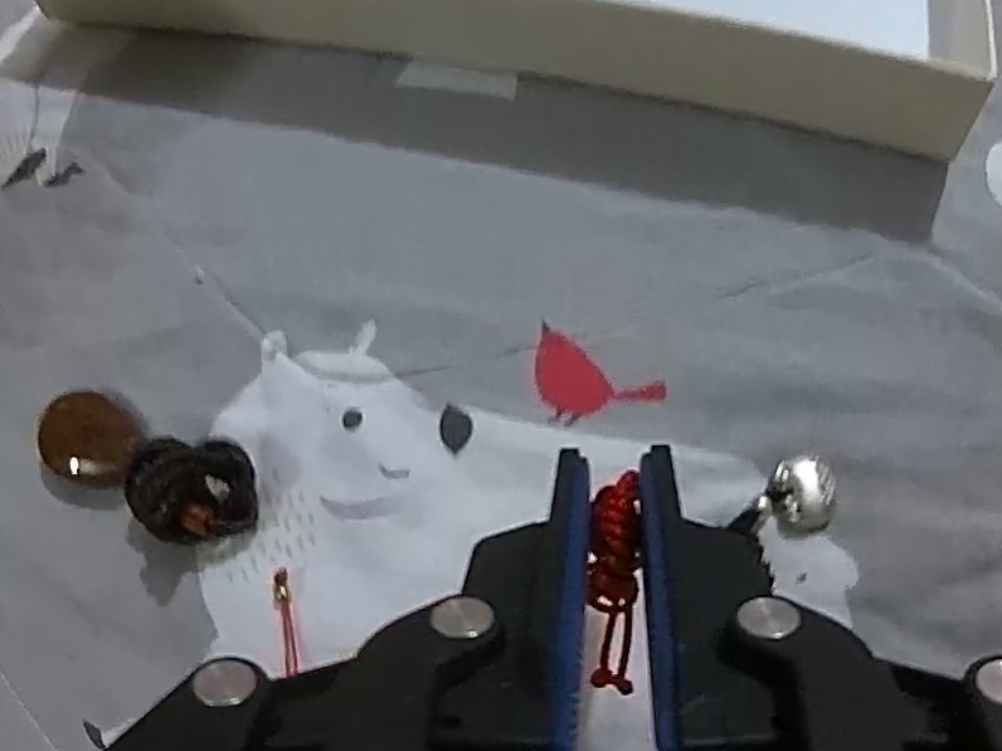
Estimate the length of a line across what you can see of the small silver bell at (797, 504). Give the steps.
Physical span ~ 1.8 cm
Opposite edges: (784, 535), (818, 457)
Span in pixels = sqrt((818 - 784)**2 + (535 - 457)**2) = 85 px
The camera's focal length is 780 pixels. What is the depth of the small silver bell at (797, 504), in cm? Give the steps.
Distance = focal length * physical span / span in pixels = 780 * 1.8 / 85 = 16.5 cm
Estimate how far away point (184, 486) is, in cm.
13.8
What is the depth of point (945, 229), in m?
0.183
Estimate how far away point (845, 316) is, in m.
0.172
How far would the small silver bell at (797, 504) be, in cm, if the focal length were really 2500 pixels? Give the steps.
Distance = focal length * physical span / span in pixels = 2500 * 1.8 / 85 = 52.9 cm
